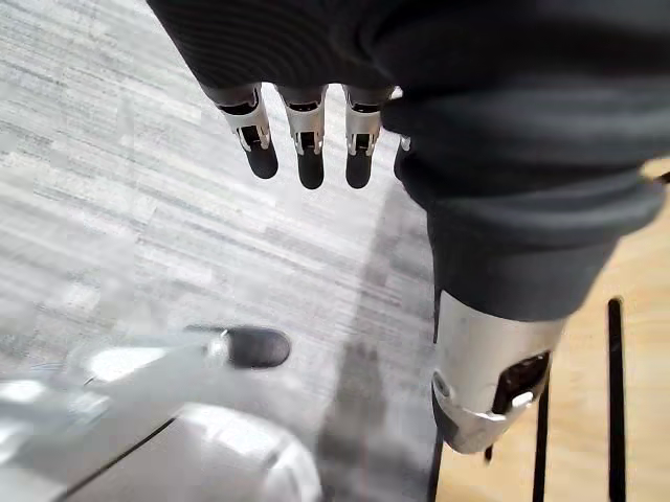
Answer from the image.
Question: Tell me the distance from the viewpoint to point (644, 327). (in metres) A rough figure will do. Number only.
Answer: 0.26

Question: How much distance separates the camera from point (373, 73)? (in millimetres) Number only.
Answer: 84

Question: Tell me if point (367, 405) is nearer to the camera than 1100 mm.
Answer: Yep

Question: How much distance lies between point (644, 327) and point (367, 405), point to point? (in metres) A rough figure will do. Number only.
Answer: 0.46

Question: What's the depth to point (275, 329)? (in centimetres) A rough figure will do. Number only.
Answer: 60

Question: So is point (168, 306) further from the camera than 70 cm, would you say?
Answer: Nope

